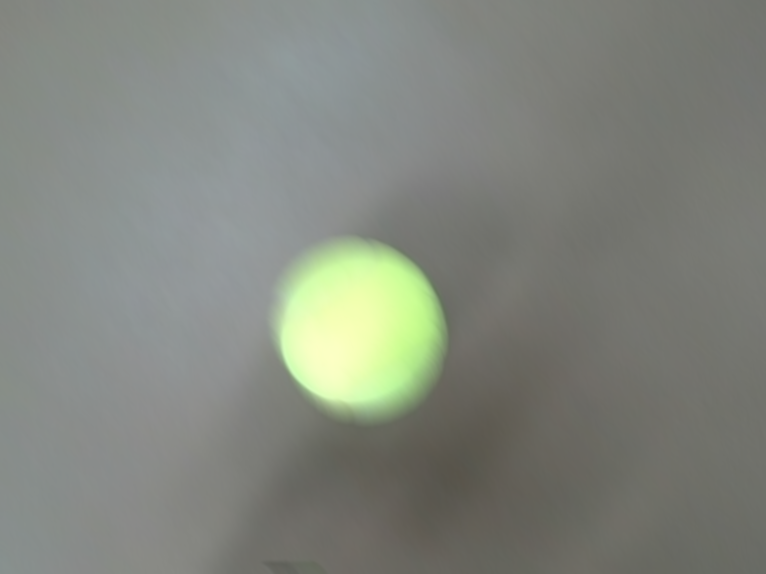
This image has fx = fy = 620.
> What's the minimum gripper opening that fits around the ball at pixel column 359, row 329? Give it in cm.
6.3 centimetres
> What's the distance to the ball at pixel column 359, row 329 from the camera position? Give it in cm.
22.5 centimetres
